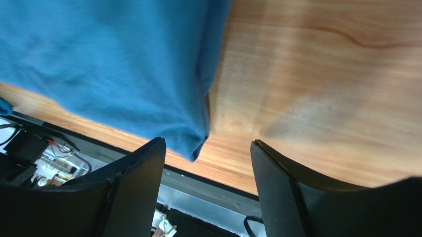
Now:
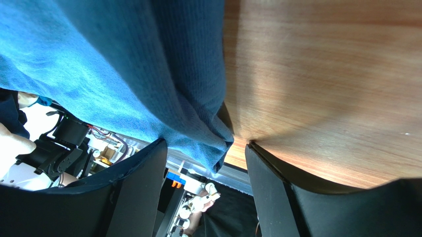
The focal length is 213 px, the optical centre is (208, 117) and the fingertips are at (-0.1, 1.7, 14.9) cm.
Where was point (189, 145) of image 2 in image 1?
[171, 136]
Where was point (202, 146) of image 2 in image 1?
[187, 134]
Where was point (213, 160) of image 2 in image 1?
[192, 147]
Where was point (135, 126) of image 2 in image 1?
[124, 117]
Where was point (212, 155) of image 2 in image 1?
[192, 143]
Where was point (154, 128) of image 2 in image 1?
[143, 119]
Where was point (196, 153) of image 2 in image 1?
[177, 144]
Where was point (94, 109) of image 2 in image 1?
[89, 99]
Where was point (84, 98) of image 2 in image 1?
[84, 86]
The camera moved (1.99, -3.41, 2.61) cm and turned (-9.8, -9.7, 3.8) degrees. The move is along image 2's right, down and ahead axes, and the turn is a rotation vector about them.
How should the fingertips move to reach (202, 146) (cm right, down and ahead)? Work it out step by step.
Match in image 1: (187, 134)
Lens distortion: small
Without the rotation = (187, 134) rotated by (9.8, 9.7, -3.8) degrees = (223, 98)
Shift in y = 98 - 146 = -48 px
Pixels from centre = 98 - 117 = -19 px
Depth = (focal length * move down - pixels from centre * move ahead) / shift = (213 * (-3.41) - (-19) * 2.61) / (-48) = (-726.33 - (-49.59)) / (-48) = -676.74 / (-48) = 14.1 cm
Right of the camera = (x - centre x) * depth / focal length = (202 - 208) * 14.1 / 213 = -0.4 cm
Down from the camera = (y - centre y) * depth / focal length = (146 - 117) * 14.1 / 213 = 1.9 cm
From the fingertips = (right, down, depth) - fingertips = (-0.4, 1.9, 14.1) - (-0.1, 1.7, 14.9) = (-0.3, 0.2, -0.8) cm
Would the fingertips close on that exact spot? yes
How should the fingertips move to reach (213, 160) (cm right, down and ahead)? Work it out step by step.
Match in image 1: (192, 147)
Lens distortion: small
Without the rotation = (192, 147) rotated by (9.8, 9.7, -3.8) degrees = (229, 110)
Shift in y = 110 - 160 = -50 px
Pixels from centre = 110 - 117 = -7 px
Depth = (focal length * move down - pixels from centre * move ahead) / shift = (213 * (-3.41) - (-7) * 2.61) / (-50) = (-726.33 - (-18.27)) / (-50) = -708.06 / (-50) = 14.2 cm
Right of the camera = (x - centre x) * depth / focal length = (213 - 208) * 14.2 / 213 = 0.3 cm
Down from the camera = (y - centre y) * depth / focal length = (160 - 117) * 14.2 / 213 = 2.9 cm
From the fingertips = (right, down, depth) - fingertips = (0.3, 2.9, 14.2) - (-0.1, 1.7, 14.9) = (0.4, 1.2, -0.7) cm
Would the fingertips close on that exact spot? yes
